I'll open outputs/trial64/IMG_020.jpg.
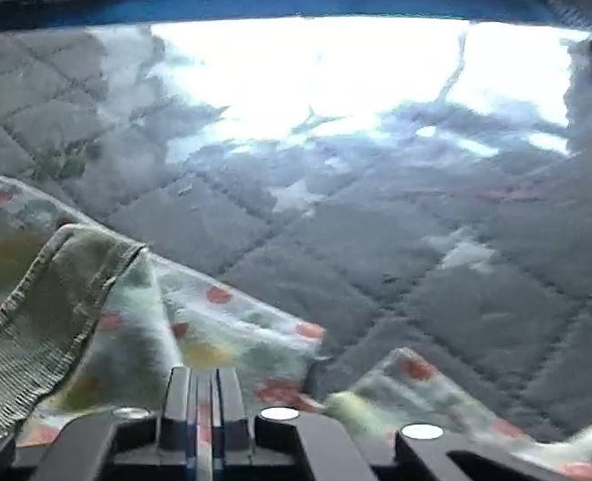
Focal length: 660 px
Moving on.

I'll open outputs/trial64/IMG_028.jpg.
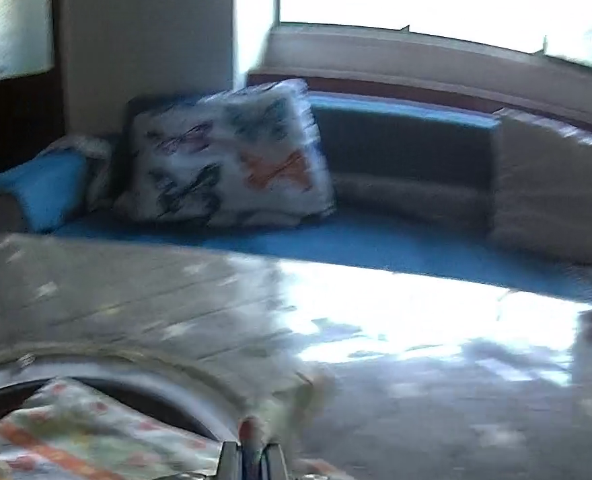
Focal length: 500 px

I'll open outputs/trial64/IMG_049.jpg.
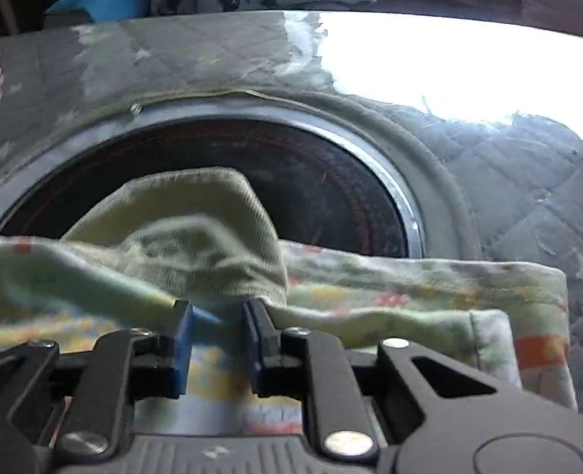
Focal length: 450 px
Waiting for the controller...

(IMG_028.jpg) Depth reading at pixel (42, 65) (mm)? 2310mm.
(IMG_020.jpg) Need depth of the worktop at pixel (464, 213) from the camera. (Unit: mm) 286mm.
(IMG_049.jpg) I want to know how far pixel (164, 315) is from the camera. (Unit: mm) 156mm.
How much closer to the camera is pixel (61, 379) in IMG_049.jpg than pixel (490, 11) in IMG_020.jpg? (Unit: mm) 1245mm.
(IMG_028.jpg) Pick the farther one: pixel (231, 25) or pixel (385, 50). Pixel (385, 50).
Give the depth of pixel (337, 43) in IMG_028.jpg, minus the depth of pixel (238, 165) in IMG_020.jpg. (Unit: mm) 2076mm.
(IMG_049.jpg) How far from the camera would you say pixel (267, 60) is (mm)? 365mm.
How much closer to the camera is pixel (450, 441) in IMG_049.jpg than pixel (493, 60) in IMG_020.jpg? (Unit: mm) 338mm.
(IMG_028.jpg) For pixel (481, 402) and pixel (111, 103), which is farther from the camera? Pixel (111, 103).
